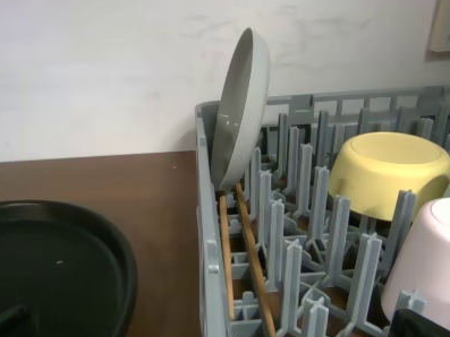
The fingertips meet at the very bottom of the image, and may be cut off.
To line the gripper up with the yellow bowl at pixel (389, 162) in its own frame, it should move 15.9 centimetres to the right and 4.2 centimetres down.
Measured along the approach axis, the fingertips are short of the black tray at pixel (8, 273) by 23.4 centimetres.
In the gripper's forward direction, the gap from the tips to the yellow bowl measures 24.0 centimetres.
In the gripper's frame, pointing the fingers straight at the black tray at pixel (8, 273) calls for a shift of 21.0 centimetres to the left and 16.2 centimetres down.
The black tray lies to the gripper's left.
